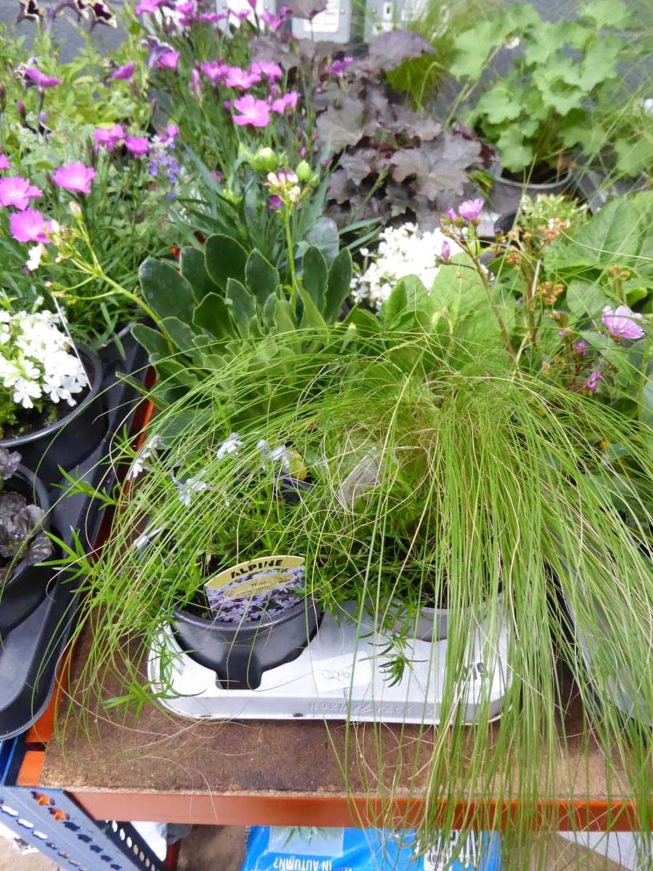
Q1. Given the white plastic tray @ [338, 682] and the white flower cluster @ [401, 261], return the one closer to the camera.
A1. the white plastic tray

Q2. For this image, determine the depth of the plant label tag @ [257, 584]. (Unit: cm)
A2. 61.4 cm

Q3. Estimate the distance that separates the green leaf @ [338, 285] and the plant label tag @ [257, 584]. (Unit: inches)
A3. 11.3 in

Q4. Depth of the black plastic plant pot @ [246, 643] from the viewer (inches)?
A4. 25.7 in

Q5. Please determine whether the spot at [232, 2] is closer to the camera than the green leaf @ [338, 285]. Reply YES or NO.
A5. NO

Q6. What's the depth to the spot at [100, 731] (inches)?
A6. 27.5 in

